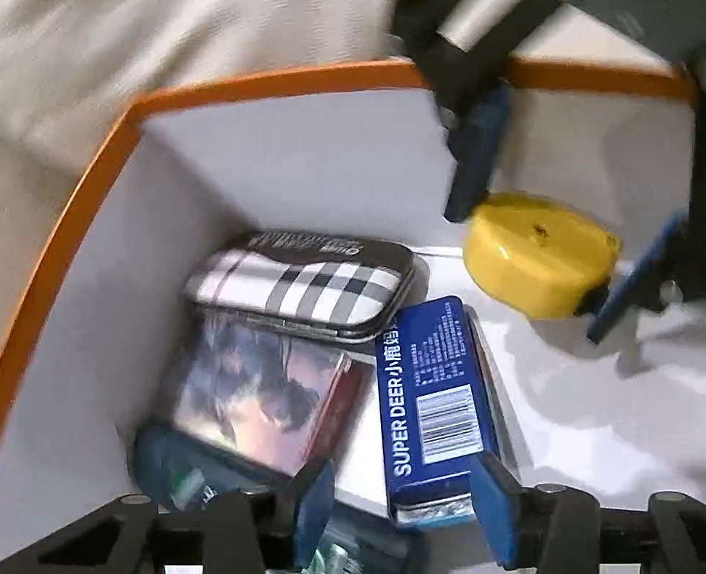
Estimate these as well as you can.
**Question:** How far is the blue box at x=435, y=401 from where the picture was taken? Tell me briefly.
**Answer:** Close to 199 millimeters.

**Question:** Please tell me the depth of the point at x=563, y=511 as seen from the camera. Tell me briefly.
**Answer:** The point at x=563, y=511 sits about 85 millimeters away.

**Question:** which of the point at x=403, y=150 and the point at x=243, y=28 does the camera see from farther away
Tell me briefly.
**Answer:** The point at x=243, y=28, by depth.

